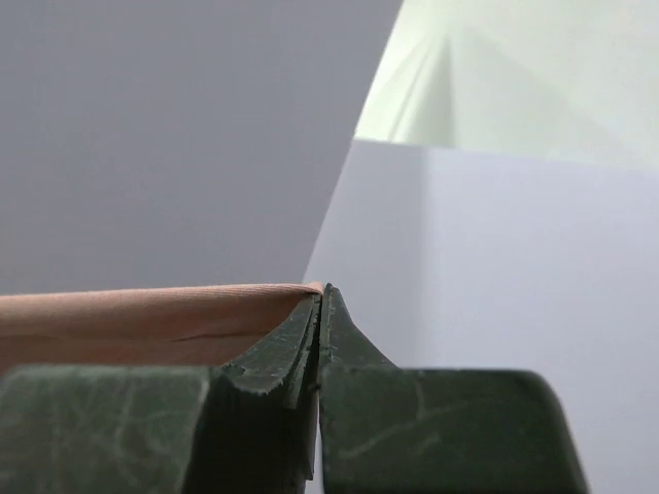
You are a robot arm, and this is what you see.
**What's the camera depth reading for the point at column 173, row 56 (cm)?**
70.2 cm.

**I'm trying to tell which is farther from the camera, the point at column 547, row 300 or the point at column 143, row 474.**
The point at column 547, row 300.

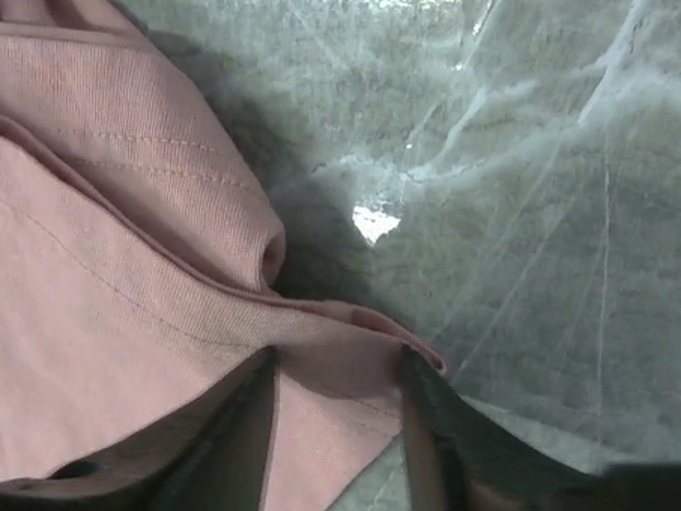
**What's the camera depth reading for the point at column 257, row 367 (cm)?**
12.5 cm.

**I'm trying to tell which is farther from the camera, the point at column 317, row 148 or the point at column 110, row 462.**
The point at column 317, row 148.

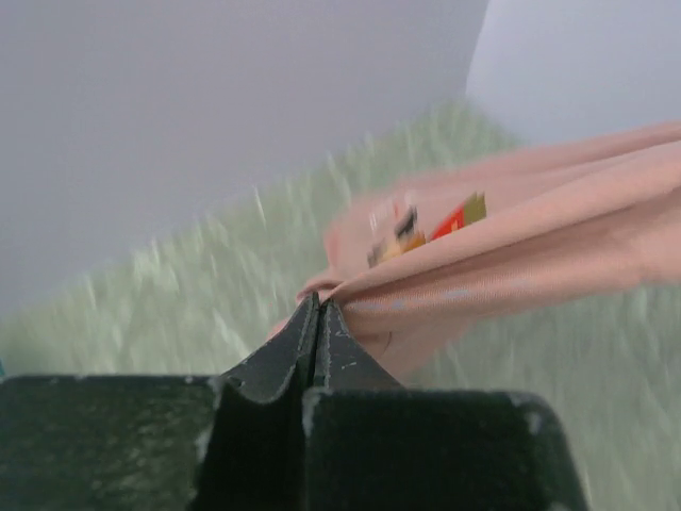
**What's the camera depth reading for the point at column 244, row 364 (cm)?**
8.7 cm.

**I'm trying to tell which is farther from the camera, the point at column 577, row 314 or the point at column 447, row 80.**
The point at column 447, row 80.

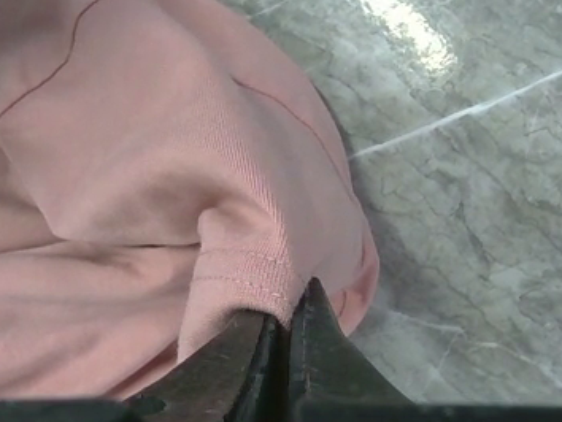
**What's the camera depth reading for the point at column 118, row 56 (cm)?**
22.2 cm.

